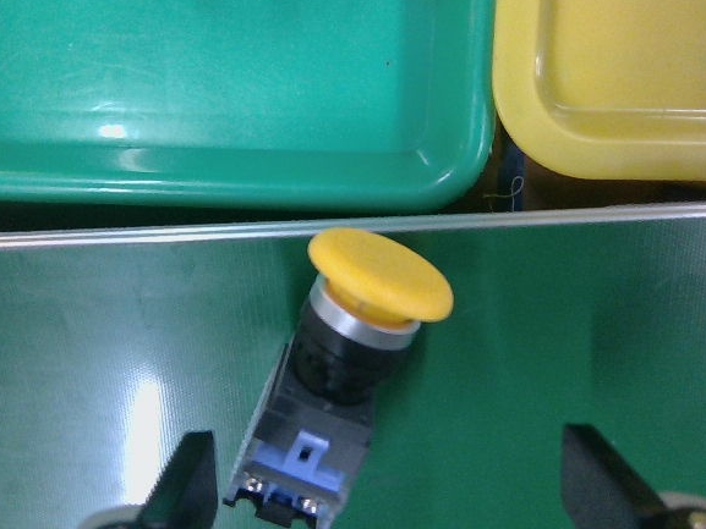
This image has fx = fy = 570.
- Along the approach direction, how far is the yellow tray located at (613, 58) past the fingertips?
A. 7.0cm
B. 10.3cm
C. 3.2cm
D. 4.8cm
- A.
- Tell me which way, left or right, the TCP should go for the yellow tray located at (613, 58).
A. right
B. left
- A.
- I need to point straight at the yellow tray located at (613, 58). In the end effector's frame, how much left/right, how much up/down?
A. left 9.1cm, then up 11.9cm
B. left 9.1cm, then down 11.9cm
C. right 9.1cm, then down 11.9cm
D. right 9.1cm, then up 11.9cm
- D.
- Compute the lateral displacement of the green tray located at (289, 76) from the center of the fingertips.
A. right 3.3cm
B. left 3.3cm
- B.
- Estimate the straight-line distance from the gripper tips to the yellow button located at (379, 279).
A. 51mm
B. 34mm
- A.
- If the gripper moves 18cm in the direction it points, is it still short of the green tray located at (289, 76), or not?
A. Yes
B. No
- B.
